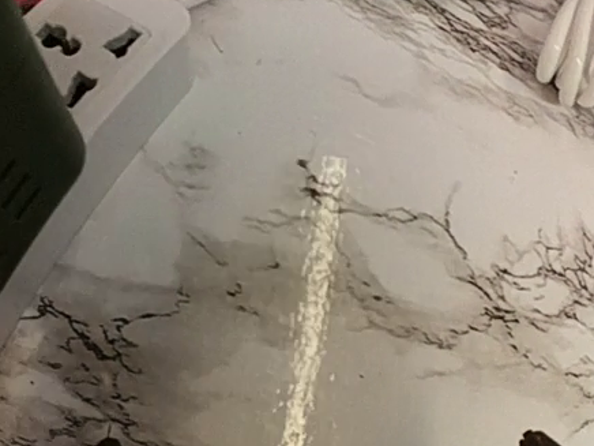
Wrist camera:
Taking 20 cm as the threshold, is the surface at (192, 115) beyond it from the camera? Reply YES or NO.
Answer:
NO
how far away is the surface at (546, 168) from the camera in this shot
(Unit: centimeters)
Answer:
I'd estimate 16.8 cm.
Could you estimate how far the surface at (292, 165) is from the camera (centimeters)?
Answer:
Roughly 14.9 cm from the viewpoint.
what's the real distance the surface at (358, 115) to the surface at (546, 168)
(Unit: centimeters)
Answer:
About 8.2 cm.
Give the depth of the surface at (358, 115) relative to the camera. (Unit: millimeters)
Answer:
Depth: 159 mm.
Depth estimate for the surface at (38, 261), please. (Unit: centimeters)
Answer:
It's roughly 11.7 cm from the lens.
